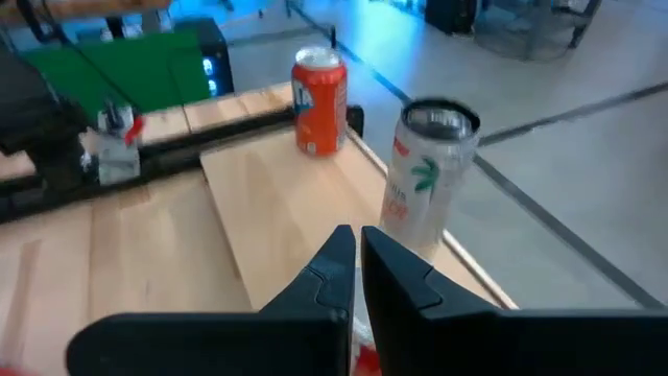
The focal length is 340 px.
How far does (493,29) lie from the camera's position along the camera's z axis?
301.3 centimetres

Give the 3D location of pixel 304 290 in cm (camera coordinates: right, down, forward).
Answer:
(-0.5, 2.0, 6.5)

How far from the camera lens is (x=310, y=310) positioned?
5.8 centimetres

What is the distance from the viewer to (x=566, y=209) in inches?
60.45

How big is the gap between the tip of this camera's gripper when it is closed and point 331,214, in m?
0.264

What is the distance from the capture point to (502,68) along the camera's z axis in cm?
257.3

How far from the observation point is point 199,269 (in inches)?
14.65

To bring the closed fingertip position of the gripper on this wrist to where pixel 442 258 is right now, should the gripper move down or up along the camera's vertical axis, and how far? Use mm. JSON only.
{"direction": "down", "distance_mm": 53}

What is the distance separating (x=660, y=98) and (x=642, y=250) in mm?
1505

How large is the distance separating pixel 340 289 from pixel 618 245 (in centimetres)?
178.9

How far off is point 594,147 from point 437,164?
215.1 centimetres

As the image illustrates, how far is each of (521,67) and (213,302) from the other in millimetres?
2923

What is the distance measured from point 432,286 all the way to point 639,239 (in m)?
1.858

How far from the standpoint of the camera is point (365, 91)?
2.346m

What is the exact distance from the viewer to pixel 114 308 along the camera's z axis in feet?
1.116

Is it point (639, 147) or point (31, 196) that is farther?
point (639, 147)

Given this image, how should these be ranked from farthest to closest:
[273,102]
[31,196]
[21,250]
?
[273,102] → [31,196] → [21,250]

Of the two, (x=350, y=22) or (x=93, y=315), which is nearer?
(x=93, y=315)

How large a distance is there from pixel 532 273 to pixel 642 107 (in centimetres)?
171.2

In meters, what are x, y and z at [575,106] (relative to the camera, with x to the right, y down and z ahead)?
(1.583, -0.508, 2.176)

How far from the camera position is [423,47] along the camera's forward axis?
286.7cm

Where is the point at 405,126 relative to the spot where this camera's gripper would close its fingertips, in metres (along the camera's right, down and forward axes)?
(0.039, -0.057, 0.118)

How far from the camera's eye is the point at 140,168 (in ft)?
1.527

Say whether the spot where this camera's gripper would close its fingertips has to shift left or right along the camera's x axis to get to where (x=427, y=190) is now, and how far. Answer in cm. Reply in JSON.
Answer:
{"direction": "right", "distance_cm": 5.8}

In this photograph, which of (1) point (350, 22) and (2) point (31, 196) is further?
(1) point (350, 22)

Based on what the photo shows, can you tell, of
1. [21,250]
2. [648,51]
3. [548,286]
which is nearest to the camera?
[21,250]

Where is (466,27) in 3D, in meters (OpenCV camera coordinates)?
(1.205, -1.403, 3.017)
